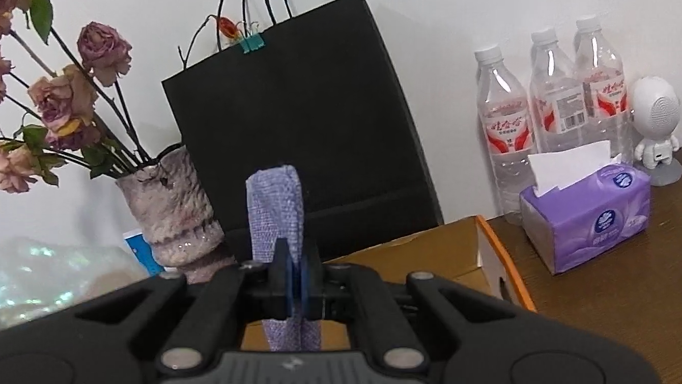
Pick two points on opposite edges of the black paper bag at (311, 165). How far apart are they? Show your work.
Actual size ~ 25.0 cm
Edges: (263, 37), (345, 254)
Size in the image = sqrt((345 - 263)**2 + (254 - 37)**2) = 232 px
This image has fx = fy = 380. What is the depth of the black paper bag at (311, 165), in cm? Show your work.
Depth = focal length * actual size / size in the image = 380 * 25.0 / 232 = 40.9 cm
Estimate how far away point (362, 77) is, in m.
0.346
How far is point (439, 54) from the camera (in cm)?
42.8
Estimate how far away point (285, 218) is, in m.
0.131
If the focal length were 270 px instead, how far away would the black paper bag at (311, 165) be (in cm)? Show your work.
Depth = focal length * actual size / size in the image = 270 * 25.0 / 232 = 29.1 cm
